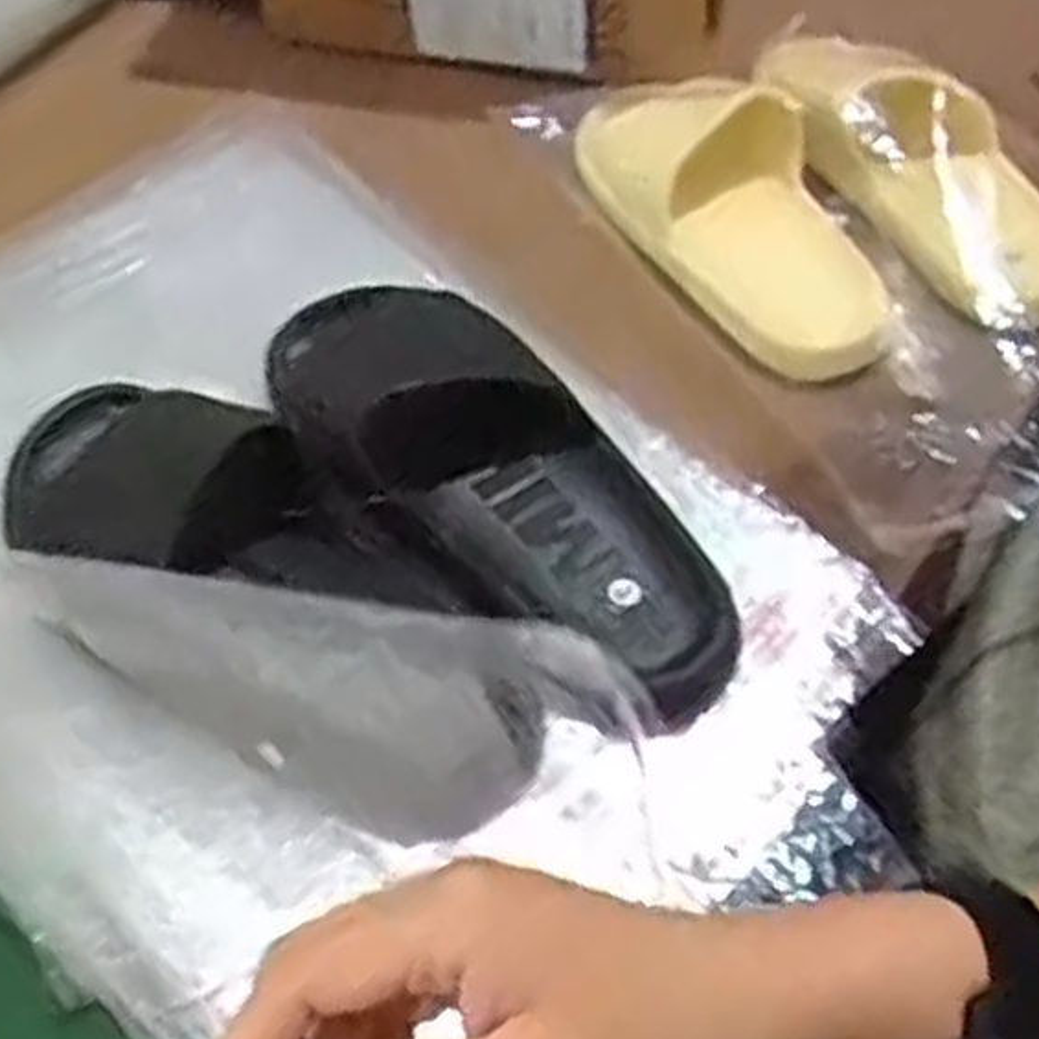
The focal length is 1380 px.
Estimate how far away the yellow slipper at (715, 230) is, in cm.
74.2
